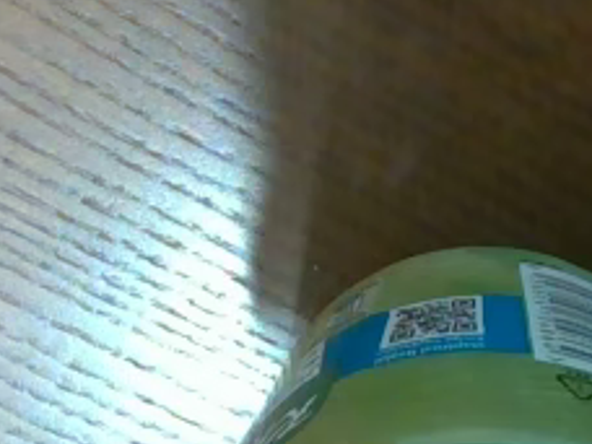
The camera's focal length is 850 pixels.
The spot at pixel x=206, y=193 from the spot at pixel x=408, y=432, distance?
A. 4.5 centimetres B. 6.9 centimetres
B
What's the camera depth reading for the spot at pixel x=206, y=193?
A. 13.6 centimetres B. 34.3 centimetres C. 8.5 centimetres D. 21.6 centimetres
A
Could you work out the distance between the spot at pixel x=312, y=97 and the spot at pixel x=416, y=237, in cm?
2.6 centimetres
